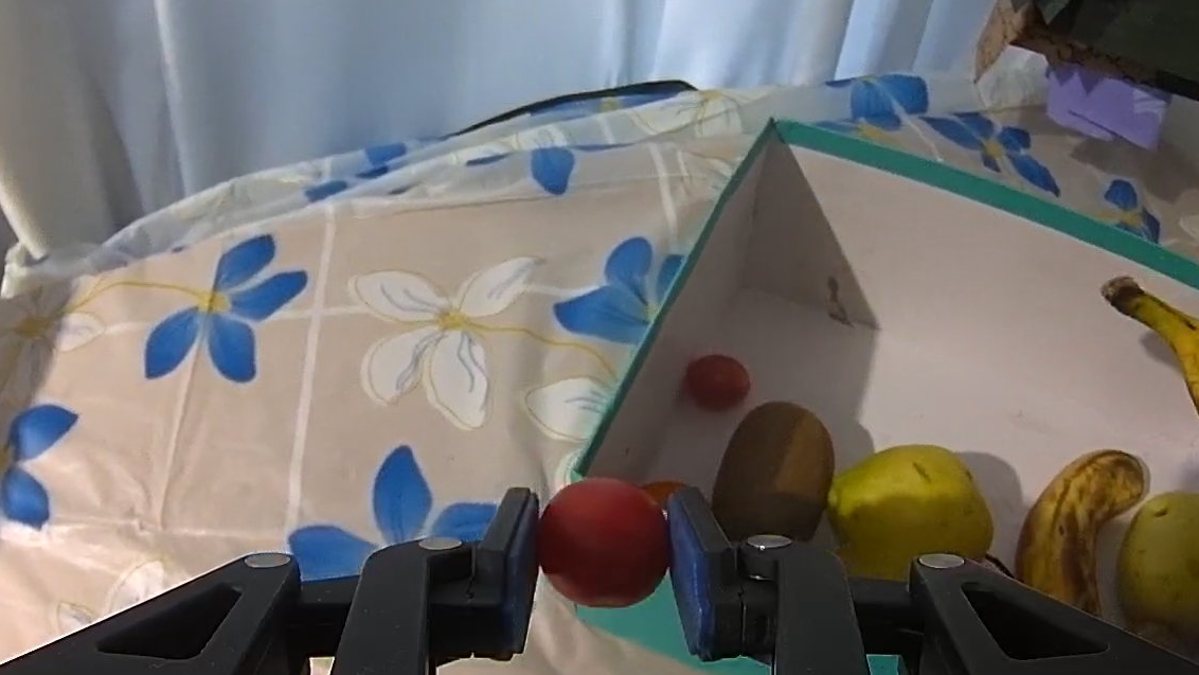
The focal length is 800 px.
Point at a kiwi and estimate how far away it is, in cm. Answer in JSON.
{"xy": [781, 461], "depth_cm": 30.1}
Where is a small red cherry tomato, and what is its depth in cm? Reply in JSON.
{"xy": [604, 552], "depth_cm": 14.0}
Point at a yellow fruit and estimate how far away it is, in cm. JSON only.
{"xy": [904, 504], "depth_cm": 27.0}
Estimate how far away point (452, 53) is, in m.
0.516
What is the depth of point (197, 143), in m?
0.470
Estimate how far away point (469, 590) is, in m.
0.102
